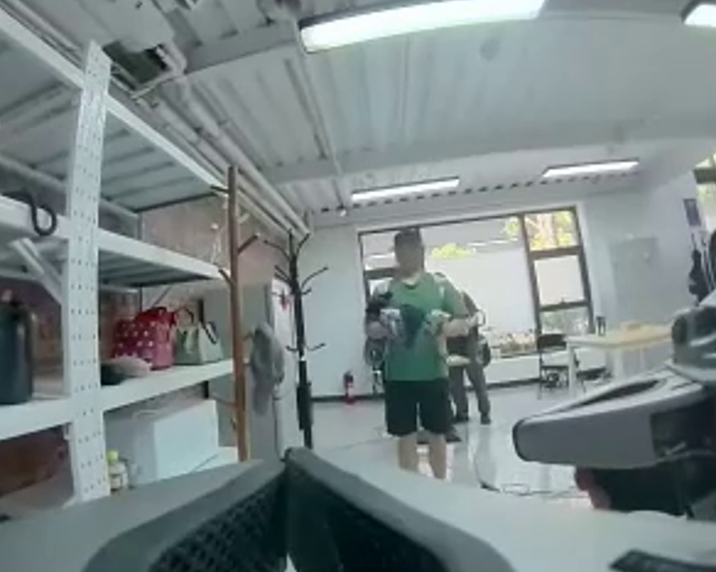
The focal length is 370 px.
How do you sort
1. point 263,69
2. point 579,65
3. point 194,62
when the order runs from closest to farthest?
1. point 194,62
2. point 263,69
3. point 579,65

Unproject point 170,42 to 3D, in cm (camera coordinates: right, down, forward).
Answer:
(-93.5, -129.8, 156.6)

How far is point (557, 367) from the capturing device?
4.658 meters

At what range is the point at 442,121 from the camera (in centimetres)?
332.8

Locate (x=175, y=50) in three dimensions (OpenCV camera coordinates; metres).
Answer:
(-0.934, -1.289, 1.625)

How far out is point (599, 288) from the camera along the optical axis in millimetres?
5484

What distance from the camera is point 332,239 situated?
17.633ft

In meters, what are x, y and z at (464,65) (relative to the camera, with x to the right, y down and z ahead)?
(0.832, -1.607, 2.511)

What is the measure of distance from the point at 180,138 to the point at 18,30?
1.723 meters

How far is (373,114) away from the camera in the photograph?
3.044 meters

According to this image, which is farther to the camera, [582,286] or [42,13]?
[582,286]

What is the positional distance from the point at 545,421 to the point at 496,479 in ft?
8.815

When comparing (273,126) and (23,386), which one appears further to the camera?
(273,126)

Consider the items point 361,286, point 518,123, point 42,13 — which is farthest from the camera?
point 361,286

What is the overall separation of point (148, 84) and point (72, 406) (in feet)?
5.653

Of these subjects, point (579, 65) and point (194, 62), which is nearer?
point (194, 62)

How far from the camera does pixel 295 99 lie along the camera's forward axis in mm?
2642

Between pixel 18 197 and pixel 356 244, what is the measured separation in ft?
15.944

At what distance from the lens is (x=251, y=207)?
383.6cm

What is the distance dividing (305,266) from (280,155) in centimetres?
204.6

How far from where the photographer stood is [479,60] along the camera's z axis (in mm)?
2473

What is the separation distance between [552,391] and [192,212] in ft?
16.176

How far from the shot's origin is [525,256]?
5.656 m
